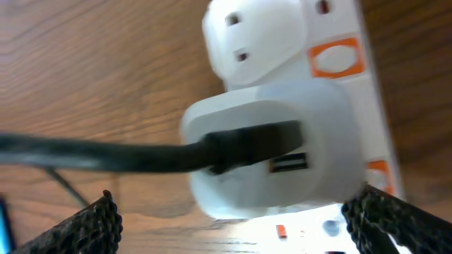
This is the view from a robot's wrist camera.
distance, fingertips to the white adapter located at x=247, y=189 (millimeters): 20
